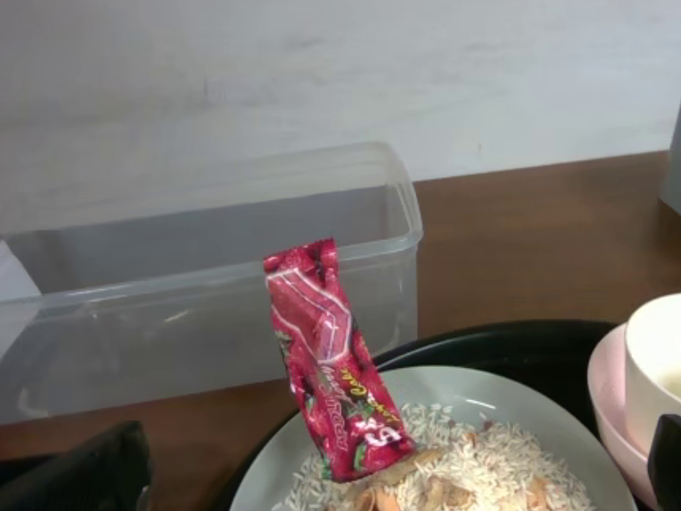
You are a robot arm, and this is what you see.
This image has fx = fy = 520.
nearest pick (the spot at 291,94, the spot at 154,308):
The spot at 154,308.
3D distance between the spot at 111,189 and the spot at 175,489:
0.426 m.
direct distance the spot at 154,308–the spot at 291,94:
0.337 m.
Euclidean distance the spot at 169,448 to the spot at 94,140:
0.403 m.
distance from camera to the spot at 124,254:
0.495 m.
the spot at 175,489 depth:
0.296 m.
